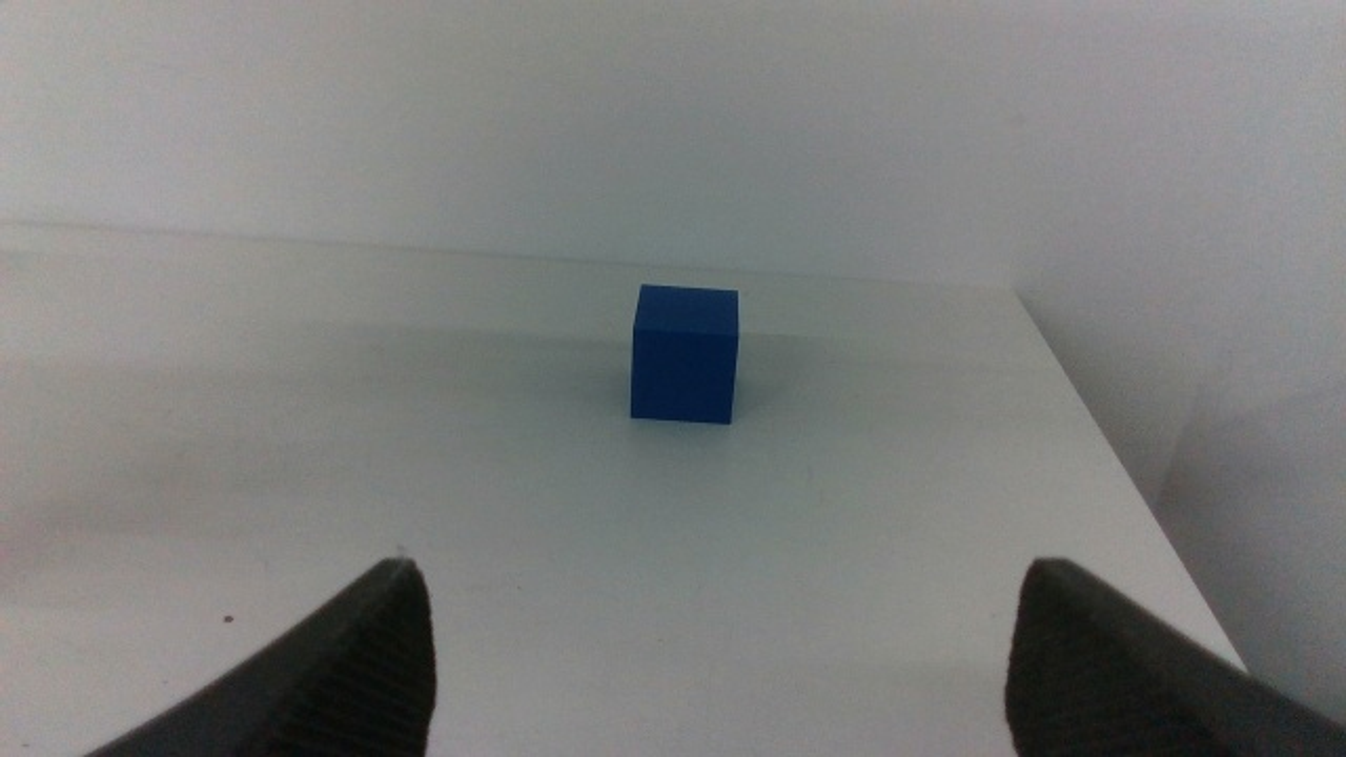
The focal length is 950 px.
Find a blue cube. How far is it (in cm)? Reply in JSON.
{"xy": [686, 354], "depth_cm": 45.6}
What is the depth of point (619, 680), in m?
0.328
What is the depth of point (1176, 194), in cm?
61.6
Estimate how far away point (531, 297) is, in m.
0.595
